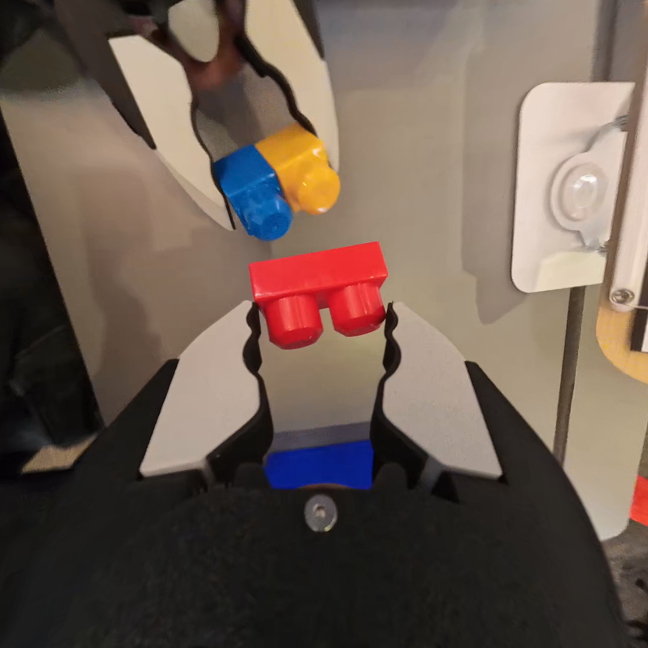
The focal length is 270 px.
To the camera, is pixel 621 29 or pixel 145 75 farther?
pixel 621 29

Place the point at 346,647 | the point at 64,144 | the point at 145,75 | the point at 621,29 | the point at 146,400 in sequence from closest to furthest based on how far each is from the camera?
the point at 346,647
the point at 146,400
the point at 145,75
the point at 64,144
the point at 621,29

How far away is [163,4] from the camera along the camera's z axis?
0.12 meters

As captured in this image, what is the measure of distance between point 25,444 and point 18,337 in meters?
0.20

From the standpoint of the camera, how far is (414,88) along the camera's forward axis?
0.901 ft

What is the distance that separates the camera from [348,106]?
0.27 metres

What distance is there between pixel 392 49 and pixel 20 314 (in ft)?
1.53

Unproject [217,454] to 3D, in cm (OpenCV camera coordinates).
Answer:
(-2.5, 3.0, 6.2)

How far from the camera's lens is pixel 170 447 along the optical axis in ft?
0.21

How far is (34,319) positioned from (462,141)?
1.665ft

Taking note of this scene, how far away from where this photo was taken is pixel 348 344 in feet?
1.05

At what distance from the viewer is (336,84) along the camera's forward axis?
0.26 meters

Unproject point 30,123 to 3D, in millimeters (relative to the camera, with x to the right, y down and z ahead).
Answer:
(-243, -166, 225)

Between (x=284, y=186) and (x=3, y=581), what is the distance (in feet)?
1.16

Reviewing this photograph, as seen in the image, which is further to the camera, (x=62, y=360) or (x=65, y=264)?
(x=62, y=360)

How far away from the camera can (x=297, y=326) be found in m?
0.12

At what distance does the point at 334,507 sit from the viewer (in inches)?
1.98

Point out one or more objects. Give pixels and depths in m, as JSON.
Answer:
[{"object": "glossy two-stud red block", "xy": [317, 280], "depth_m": 0.124}]
